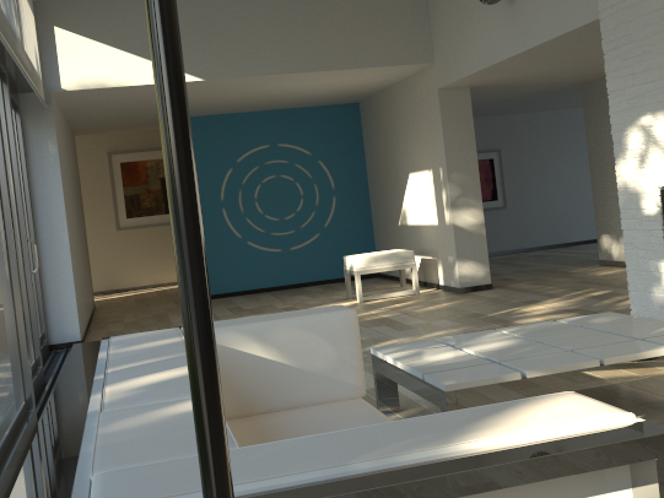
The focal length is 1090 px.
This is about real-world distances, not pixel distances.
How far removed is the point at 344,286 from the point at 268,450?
37.1 feet

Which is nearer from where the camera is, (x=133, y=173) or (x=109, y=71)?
(x=109, y=71)

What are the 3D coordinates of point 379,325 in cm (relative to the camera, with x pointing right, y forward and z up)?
(38, 851, -60)

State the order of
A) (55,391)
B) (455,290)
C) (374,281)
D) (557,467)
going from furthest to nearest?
1. (374,281)
2. (455,290)
3. (55,391)
4. (557,467)

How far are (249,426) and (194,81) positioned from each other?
6.95 metres

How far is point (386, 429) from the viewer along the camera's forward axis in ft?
5.28

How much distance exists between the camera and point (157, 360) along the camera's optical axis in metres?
2.78

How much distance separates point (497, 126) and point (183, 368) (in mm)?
12903

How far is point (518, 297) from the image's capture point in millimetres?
9321

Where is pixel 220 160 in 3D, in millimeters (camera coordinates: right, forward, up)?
(-1328, 13266, 1072)

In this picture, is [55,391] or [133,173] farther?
[133,173]

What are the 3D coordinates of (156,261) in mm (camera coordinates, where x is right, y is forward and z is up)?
(-2644, 16950, -189)

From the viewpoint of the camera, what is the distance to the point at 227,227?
1330 centimetres

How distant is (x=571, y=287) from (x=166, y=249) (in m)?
8.72

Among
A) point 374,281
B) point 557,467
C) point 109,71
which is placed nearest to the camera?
point 557,467

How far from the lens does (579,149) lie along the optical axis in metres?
15.3

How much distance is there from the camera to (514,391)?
12.8 ft

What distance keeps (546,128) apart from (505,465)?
14224 millimetres

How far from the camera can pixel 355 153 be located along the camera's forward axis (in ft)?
44.5

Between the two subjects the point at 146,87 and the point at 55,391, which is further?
the point at 146,87

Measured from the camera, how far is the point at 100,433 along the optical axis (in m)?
1.89

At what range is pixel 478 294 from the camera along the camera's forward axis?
32.7 feet

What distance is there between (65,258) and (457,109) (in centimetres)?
377
